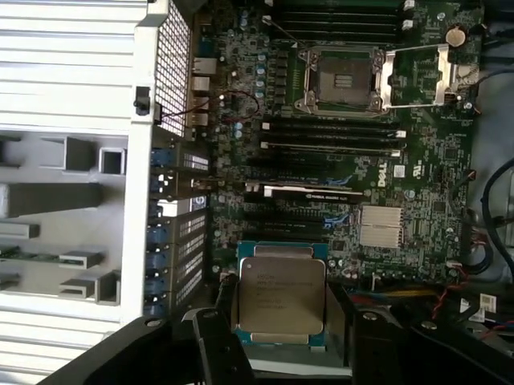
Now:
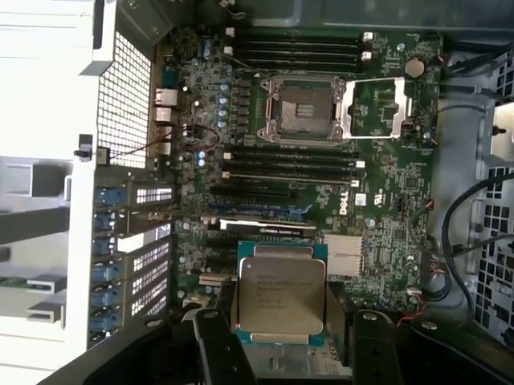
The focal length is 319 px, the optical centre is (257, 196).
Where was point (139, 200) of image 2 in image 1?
[185, 164]
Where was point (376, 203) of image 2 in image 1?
[415, 174]
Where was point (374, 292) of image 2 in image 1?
[413, 265]
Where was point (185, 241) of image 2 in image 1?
[221, 215]
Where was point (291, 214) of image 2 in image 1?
[332, 185]
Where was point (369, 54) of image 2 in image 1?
[410, 22]
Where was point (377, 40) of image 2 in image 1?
[417, 10]
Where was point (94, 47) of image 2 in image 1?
[148, 2]
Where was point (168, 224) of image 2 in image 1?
[202, 197]
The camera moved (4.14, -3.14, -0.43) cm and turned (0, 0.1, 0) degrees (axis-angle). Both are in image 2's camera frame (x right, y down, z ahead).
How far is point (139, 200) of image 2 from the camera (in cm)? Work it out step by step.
In image 1: (185, 164)
Lens distortion: small
Corrected for the turn = (185, 164) rotated by (0, -0.1, 0) degrees = (184, 164)
Disparity in x = 184 − 139 = 45 px
Pixels from centre = 184 − 257 = -73 px
Depth = (focal length × move right − pixels from centre × move ahead) ÷ disparity = (319 × 4.14 − (-73) × (-0.43)) ÷ 45 = (1320.66 − 31.39) ÷ 45 = 1289.27 ÷ 45 = 28.7 cm
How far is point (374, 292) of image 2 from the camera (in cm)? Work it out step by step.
In image 1: (413, 265)
Lens distortion: small
Corrected for the turn = (413, 265) rotated by (0, -0.1, 0) degrees = (412, 265)
Disparity in x = 412 − 374 = 38 px
Pixels from centre = 412 − 257 = 155 px
Depth = (focal length × move right − pixels from centre × move ahead) ÷ disparity = (319 × 4.14 − 155 × (-0.43)) ÷ 38 = (1320.66 − (-66.65)) ÷ 38 = 1387.31 ÷ 38 = 36.5 cm
